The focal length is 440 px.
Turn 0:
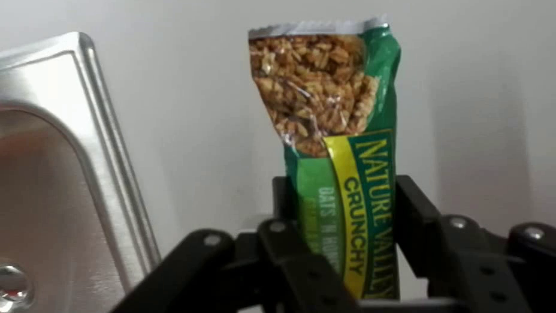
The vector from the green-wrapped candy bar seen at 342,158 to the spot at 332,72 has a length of 2.8 cm.
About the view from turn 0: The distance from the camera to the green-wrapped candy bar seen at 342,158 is 14.6 cm.
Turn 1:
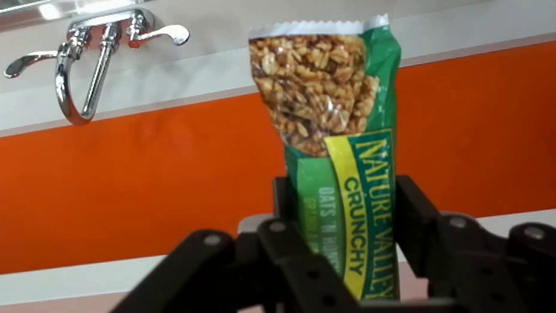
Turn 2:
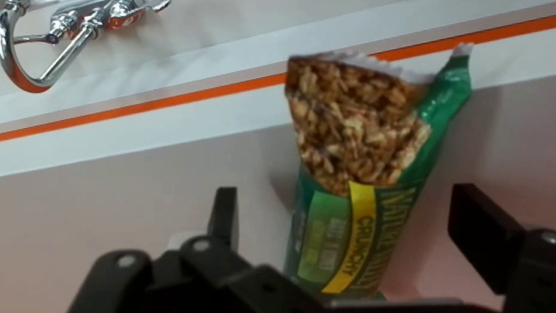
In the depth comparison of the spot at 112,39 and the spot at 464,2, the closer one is the spot at 464,2.
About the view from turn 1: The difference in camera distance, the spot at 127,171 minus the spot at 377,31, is 53.4 cm.
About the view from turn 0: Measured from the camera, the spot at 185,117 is 27.7 cm away.
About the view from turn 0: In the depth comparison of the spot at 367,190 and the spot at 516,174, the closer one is the spot at 367,190.
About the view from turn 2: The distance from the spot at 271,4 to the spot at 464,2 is 26.5 cm.
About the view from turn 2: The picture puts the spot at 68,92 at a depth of 70.1 cm.
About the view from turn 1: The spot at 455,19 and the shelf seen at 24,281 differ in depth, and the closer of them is the shelf seen at 24,281.
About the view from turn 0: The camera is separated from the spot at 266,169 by 28.1 cm.
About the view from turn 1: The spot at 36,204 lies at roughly 67.0 cm from the camera.
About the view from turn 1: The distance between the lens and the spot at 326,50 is 14.1 cm.
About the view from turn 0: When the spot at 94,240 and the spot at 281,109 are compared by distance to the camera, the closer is the spot at 281,109.
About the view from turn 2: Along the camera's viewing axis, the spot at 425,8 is 60.6 cm out.
